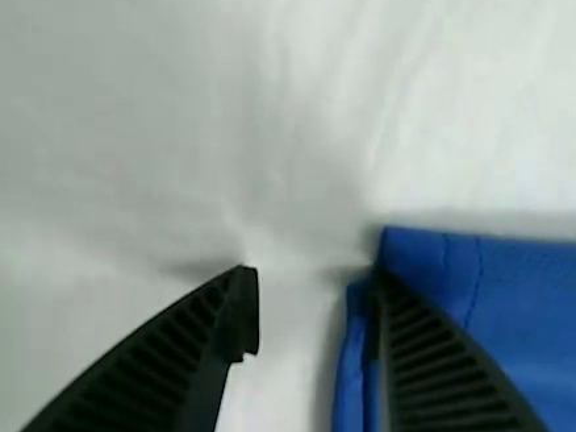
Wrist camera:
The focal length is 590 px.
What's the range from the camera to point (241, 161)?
11.4cm

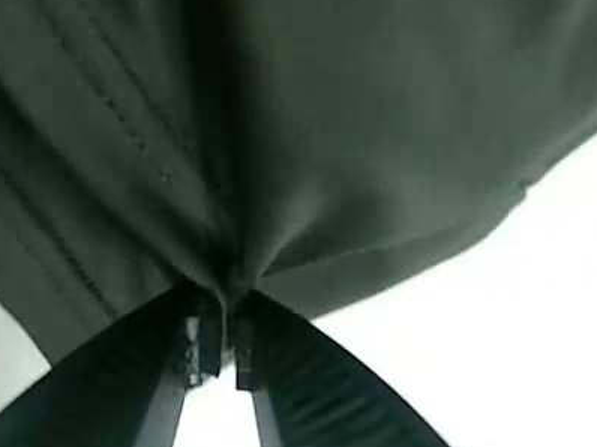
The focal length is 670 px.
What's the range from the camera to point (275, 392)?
10.2cm

